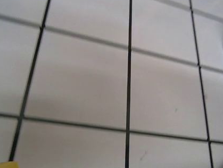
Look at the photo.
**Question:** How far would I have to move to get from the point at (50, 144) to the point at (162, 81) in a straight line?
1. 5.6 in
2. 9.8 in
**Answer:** 1

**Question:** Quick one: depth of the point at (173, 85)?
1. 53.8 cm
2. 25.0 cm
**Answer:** 2

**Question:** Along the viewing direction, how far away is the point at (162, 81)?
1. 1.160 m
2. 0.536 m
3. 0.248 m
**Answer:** 3

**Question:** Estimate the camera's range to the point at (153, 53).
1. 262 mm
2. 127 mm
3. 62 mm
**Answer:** 1

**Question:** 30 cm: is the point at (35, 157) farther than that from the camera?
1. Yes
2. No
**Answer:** 2

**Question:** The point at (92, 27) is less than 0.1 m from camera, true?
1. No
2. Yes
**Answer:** 1

